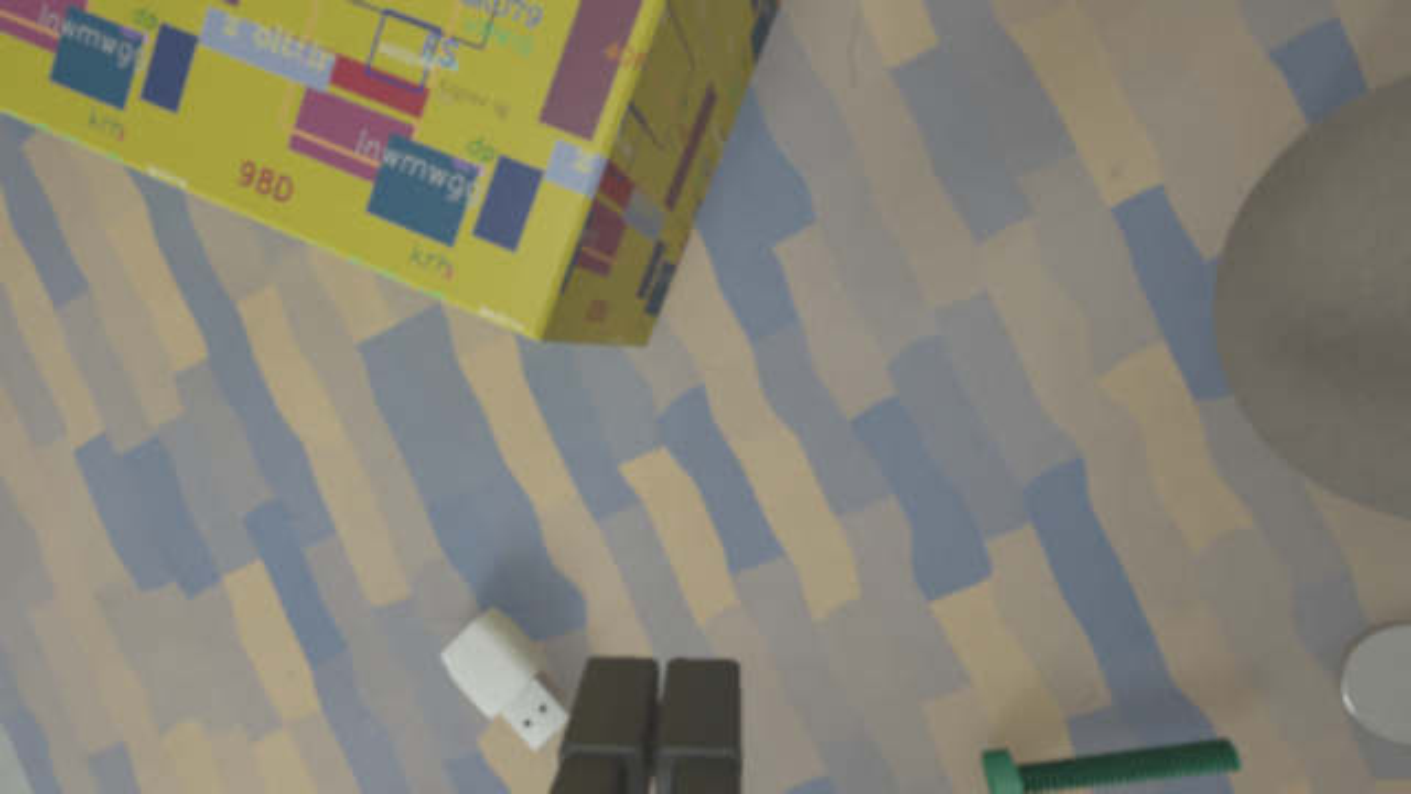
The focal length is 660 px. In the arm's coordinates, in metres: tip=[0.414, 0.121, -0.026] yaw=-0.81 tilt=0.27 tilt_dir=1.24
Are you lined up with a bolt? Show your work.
Bolt: at (1110, 766)
Going straight down, the gripper lands at: (710, 587)
Offset right in the picture ≈ 0.079 m
Offset up in the picture ≈ -0.027 m
Picture right, in the arm's axes = (cos(yaw), sin(yaw)) = (cos(-0.81), sin(-0.81)) = (0.689, -0.724)
Picture up, in the arm's axes = (-sin(yaw), cos(yaw)) = (0.724, 0.689)
Move = offset right × picture right + offset up × picture up = 0.079 × (0.689, -0.724) + (-0.027) × (0.724, 0.689) = (0.035, -0.076) m
Target = tip + move = (0.414, 0.121) + (0.035, -0.076) = (0.449, 0.045) m
Length of the move = √(0.035² + (-0.076)²) = 0.084 m
Lined up (within 0.02 m)? 0.084 ≥ 0.02, so no
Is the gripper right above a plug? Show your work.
Plug: at (508, 676)
Going straight down, the gripper lands at: (710, 587)
Offset right in the picture ≈ -0.043 m
Offset up in the picture ≈ -0.019 m
Picture right, in the arm's axes = (cos(yaw), sin(yaw)) = (cos(-0.81), sin(-0.81)) = (0.689, -0.724)
Picture up, in the arm's axes = (-sin(yaw), cos(yaw)) = (0.724, 0.689)
Move = offset right × picture right + offset up × picture up = -0.043 × (0.689, -0.724) + (-0.019) × (0.724, 0.689) = (-0.043, 0.018) m
Target = tip + move = (0.414, 0.121) + (-0.043, 0.018) = (0.371, 0.139) m
Length of the move = √((-0.043)² + 0.018²) = 0.047 m
Lined up (within 0.02 m)? 0.047 ≥ 0.02, so no
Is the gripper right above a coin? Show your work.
Coin: at (1379, 680)
Going straight down, the gripper lands at: (710, 587)
Offset right in the picture ≈ 0.128 m
Offset up in the picture ≈ -0.008 m
Picture right, in the arm's axes = (cos(yaw), sin(yaw)) = (cos(-0.81), sin(-0.81)) = (0.689, -0.724)
Picture up, in the arm's axes = (-sin(yaw), cos(yaw)) = (0.724, 0.689)
Move = offset right × picture right + offset up × picture up = 0.128 × (0.689, -0.724) + (-0.008) × (0.724, 0.689) = (0.082, -0.098) m
Target = tip + move = (0.414, 0.121) + (0.082, -0.098) = (0.496, 0.023) m
Length of the move = √(0.082² + (-0.098)²) = 0.128 m
Lined up (within 0.02 m)? 0.128 ≥ 0.02, so no
